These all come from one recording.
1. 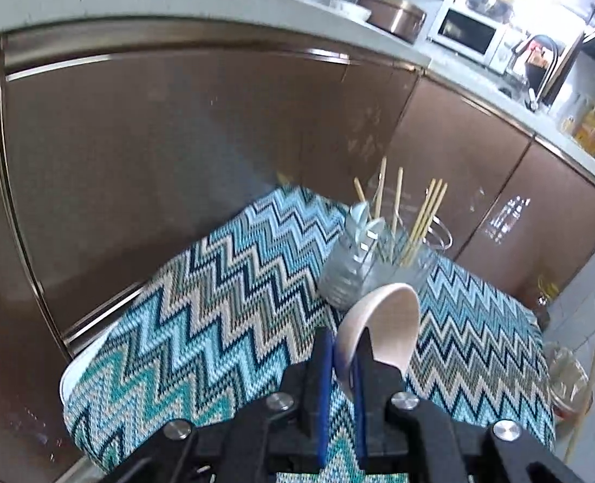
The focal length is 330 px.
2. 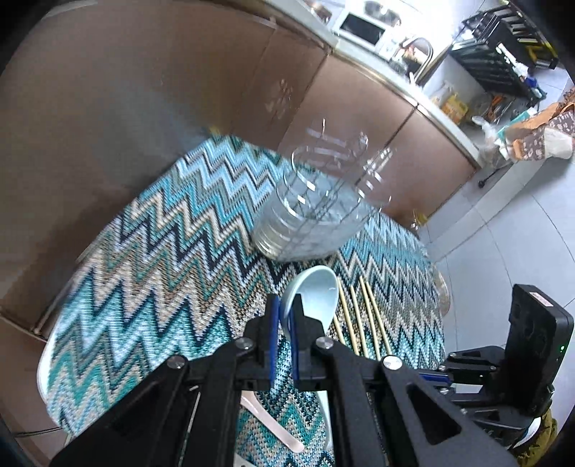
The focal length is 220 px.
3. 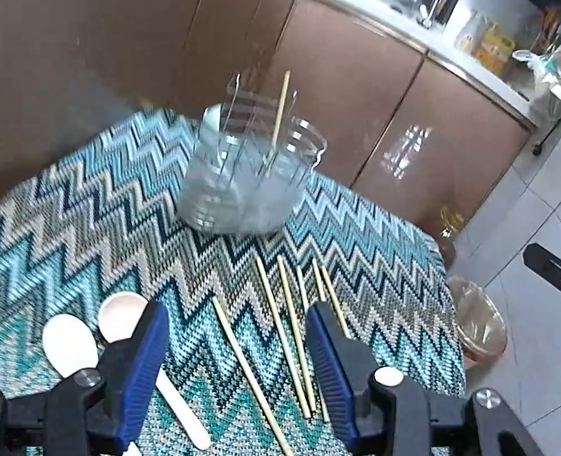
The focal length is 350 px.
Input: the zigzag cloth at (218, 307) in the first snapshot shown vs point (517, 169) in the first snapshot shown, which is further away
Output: Point (517, 169) in the first snapshot shown.
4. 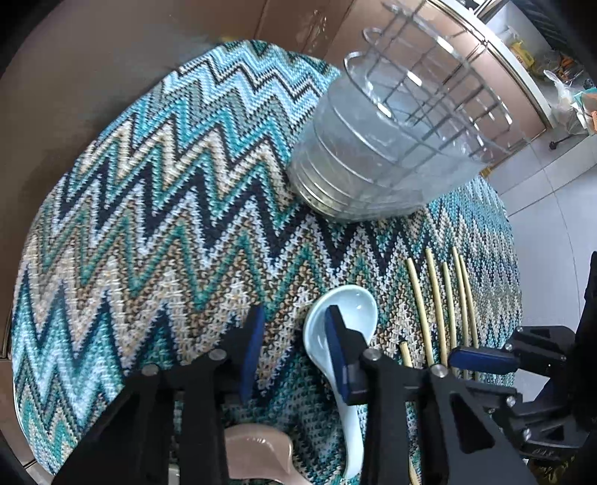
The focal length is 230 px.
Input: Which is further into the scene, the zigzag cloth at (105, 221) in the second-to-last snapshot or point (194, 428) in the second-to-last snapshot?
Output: The zigzag cloth at (105, 221) in the second-to-last snapshot.
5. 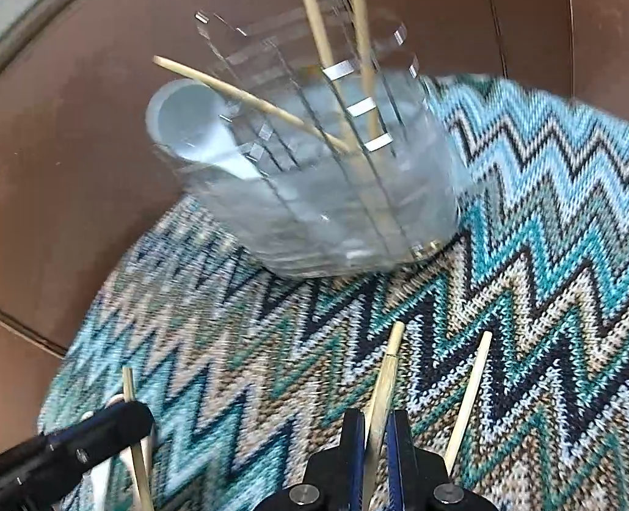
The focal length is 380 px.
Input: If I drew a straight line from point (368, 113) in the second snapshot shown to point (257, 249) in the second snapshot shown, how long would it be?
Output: 893 mm.
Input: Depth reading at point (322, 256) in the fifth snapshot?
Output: 226 mm.
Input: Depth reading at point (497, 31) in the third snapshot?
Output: 1172 mm.
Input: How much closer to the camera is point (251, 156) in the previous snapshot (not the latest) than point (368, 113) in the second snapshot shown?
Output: 663 mm.
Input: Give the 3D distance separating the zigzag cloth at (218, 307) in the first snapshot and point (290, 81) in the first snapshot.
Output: 332 mm.
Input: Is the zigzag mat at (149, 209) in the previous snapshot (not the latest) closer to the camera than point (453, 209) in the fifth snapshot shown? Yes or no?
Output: Yes.
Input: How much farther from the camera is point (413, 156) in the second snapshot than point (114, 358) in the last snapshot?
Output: 557 mm.
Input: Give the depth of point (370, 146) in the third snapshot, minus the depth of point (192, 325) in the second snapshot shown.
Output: 973 mm.
